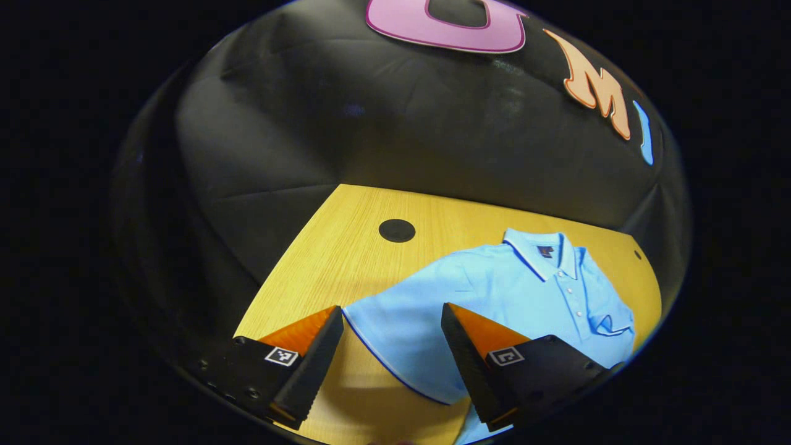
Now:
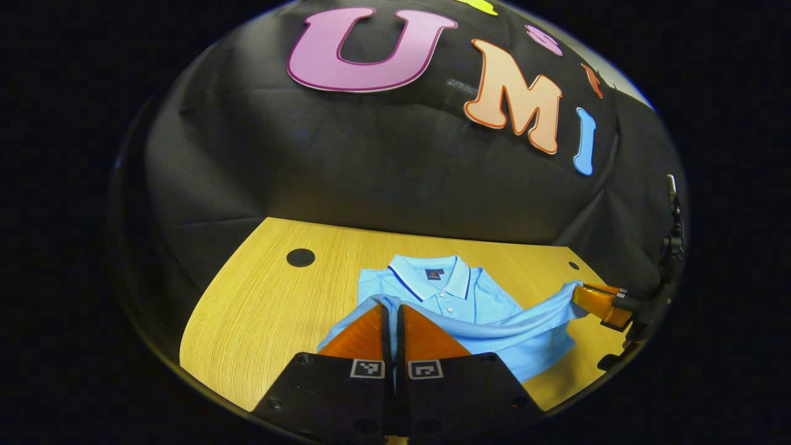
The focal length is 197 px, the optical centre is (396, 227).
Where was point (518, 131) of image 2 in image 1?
[604, 113]
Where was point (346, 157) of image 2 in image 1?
[452, 116]
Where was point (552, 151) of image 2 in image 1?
[628, 137]
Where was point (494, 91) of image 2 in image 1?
[581, 74]
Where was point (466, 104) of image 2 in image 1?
[565, 80]
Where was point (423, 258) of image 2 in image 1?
[533, 233]
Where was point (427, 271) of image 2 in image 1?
[539, 247]
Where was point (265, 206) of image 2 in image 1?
[338, 171]
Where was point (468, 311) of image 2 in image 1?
[581, 292]
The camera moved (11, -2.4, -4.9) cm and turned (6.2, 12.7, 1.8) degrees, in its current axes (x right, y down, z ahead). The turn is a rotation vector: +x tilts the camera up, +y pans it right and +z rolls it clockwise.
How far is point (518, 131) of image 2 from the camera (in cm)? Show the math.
Match in image 1: (604, 113)
Lens distortion: too large to triangulate
Depth by eye ~ 31.6 cm
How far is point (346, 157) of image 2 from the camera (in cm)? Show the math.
Match in image 1: (452, 116)
Lens distortion: too large to triangulate
Depth by eye ~ 33.1 cm
